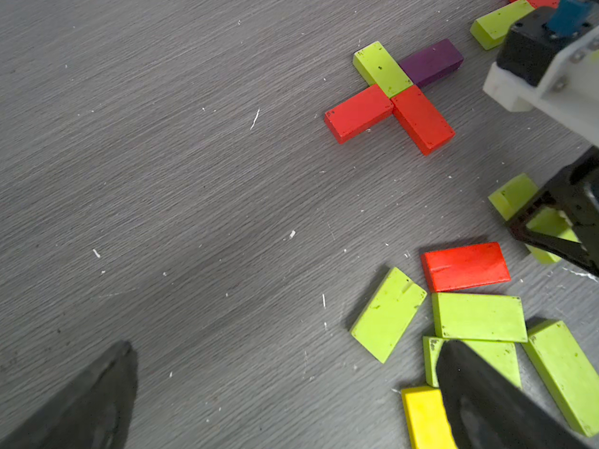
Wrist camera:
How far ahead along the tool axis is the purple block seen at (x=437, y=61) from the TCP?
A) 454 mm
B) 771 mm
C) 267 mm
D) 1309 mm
C)
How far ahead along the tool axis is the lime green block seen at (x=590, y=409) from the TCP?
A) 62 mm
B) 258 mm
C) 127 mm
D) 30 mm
A)
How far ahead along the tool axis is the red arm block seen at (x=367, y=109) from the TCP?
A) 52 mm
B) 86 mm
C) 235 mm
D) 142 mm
C)
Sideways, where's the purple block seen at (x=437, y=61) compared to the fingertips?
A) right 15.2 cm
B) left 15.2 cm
A)
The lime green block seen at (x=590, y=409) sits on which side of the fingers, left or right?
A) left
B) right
B)
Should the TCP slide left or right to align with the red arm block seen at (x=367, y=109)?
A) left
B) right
B)
